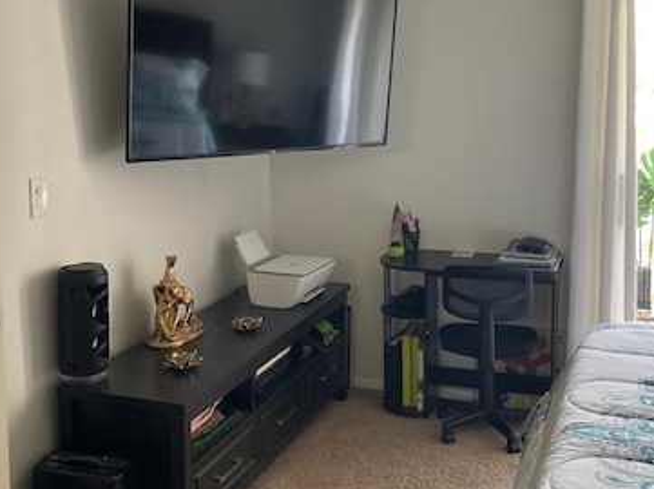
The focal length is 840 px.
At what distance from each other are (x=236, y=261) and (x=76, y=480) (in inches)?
64.6

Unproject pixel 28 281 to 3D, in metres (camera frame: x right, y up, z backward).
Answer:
(-0.97, -0.12, -2.73)

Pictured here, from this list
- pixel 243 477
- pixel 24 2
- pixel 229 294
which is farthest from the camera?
pixel 229 294

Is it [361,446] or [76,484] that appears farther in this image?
[361,446]

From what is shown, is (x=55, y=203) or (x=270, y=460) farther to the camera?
(x=270, y=460)

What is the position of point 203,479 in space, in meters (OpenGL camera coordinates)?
(-0.41, -0.78, -2.85)

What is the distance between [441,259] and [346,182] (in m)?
0.67

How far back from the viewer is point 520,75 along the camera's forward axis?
3.95 m

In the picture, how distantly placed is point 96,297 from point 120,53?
97 cm

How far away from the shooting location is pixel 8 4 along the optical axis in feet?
8.35

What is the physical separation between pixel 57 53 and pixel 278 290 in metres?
1.45

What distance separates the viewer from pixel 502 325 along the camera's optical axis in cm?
403

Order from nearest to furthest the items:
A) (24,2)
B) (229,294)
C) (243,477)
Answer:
1. (24,2)
2. (243,477)
3. (229,294)

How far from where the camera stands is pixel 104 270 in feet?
9.30

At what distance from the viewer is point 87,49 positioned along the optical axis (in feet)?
9.67

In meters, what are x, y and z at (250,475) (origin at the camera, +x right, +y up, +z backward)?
(-0.29, -0.87, -3.25)

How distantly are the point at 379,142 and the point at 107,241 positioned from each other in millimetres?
1467

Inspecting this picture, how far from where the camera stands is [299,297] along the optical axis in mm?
3751

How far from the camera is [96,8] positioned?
2.97m

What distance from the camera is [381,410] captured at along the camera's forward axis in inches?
163

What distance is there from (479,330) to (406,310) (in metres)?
0.35

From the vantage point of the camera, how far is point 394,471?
351 centimetres

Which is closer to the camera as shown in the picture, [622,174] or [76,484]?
[76,484]
